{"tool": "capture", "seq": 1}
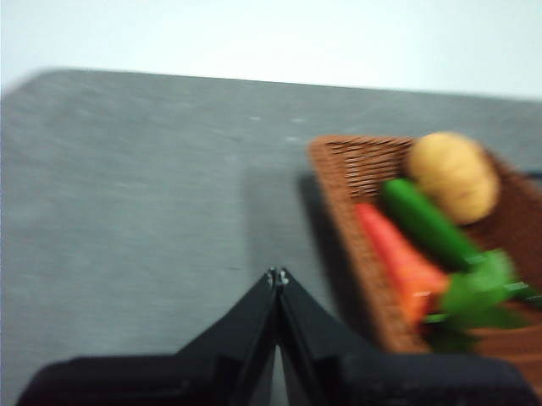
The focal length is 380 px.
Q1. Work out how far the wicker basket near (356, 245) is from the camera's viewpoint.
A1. 24.1 centimetres

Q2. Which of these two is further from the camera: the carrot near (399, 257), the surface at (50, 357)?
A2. the carrot near (399, 257)

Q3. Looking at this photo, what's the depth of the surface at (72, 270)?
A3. 28.0 centimetres

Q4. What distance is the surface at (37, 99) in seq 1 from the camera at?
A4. 54.5 centimetres

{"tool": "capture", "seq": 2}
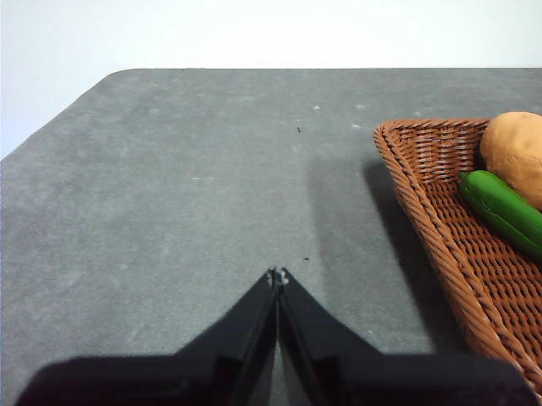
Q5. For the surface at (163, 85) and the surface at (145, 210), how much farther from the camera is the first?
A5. 30.7 centimetres

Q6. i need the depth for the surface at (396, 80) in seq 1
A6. 77.3 centimetres

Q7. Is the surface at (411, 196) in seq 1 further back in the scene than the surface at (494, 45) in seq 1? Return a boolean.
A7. false

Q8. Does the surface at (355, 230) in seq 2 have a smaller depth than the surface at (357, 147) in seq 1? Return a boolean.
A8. true

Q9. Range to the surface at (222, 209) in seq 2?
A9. 35.7 centimetres

